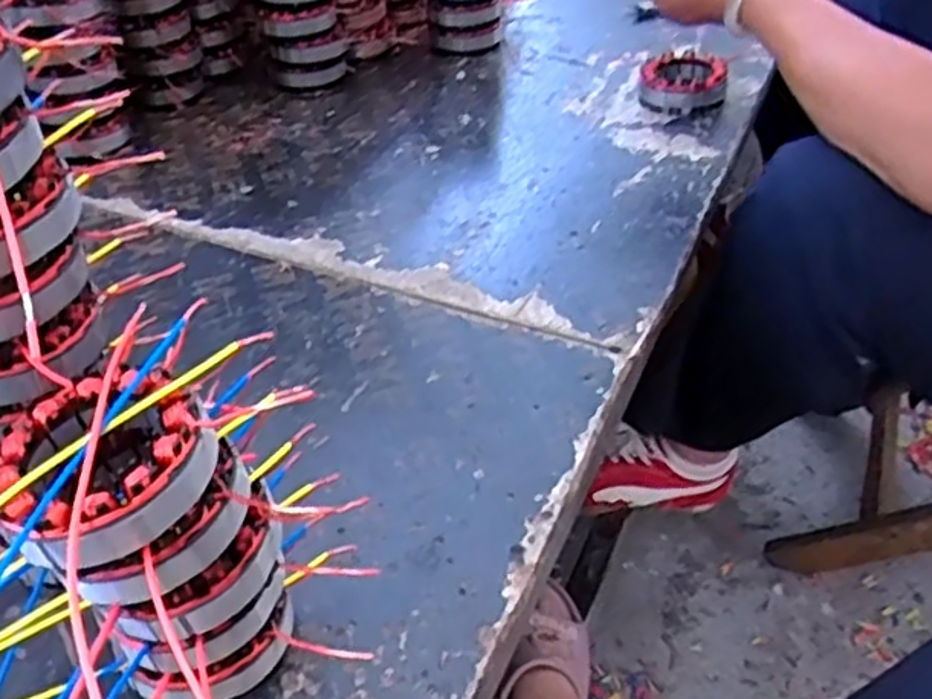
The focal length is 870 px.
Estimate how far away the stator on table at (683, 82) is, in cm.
87.8
